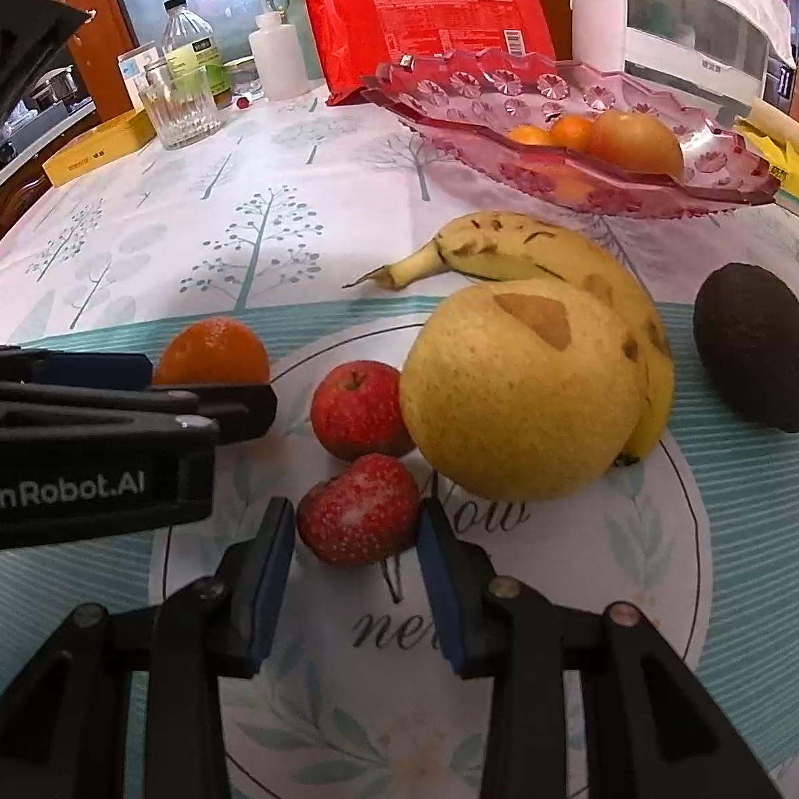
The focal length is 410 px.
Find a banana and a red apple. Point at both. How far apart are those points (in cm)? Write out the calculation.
Banana: at (493, 245), depth ~ 16.4 cm
Red apple: at (353, 520), depth ~ 10.1 cm
Gap across the image ~ 11.5 cm
Depth gap = 16.4 - 10.1 = 6.3 cm
Total distance = sqrt(gap across the image**2 + depth gap**2) = sqrt(11.5**2 + 6.3**2) = 13.1 cm
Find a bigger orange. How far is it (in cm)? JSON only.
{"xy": [215, 349], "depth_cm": 13.7}
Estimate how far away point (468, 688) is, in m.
0.097
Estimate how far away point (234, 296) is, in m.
0.203
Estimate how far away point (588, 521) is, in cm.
11.8
